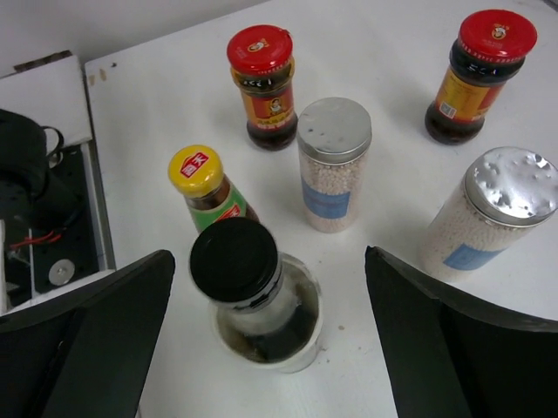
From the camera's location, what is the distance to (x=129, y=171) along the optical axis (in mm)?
446

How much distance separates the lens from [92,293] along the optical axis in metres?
0.09

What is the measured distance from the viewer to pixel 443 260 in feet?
1.02

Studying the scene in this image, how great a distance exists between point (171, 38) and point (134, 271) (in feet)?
1.82

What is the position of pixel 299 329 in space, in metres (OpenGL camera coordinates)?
(0.010, -0.061, -0.179)

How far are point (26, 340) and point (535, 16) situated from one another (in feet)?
2.25

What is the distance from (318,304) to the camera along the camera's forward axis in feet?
0.66

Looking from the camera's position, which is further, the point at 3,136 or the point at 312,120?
the point at 3,136

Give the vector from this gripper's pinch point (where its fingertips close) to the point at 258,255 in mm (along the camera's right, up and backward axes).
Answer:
(-2, 5, 34)

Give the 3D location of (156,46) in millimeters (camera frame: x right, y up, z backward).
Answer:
(-202, 268, -555)

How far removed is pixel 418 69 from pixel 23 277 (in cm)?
56.8

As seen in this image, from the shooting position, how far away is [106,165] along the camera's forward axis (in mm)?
455

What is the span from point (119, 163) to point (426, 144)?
1.294ft

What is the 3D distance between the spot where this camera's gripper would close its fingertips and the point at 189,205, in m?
0.10

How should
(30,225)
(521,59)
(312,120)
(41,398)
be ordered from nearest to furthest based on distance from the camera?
(41,398) → (312,120) → (521,59) → (30,225)

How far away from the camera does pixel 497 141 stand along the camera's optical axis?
41.1 centimetres

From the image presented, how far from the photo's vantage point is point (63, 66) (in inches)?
21.54

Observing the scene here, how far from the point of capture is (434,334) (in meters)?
0.08

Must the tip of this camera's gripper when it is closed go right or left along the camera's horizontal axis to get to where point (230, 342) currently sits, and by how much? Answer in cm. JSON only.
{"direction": "left", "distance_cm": 2.2}

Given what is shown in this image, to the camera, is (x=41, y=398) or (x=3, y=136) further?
(x=3, y=136)

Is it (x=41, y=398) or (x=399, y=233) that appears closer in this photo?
(x=41, y=398)

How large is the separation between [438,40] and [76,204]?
1.778ft

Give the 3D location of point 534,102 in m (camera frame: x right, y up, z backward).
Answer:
(0.322, 0.139, -0.432)

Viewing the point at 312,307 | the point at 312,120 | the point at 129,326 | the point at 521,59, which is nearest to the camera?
the point at 129,326

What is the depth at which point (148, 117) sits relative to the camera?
0.48 m

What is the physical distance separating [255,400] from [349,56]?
1.507ft

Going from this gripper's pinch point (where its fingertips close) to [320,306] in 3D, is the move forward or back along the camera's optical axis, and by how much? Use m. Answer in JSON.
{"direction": "forward", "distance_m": 0.052}
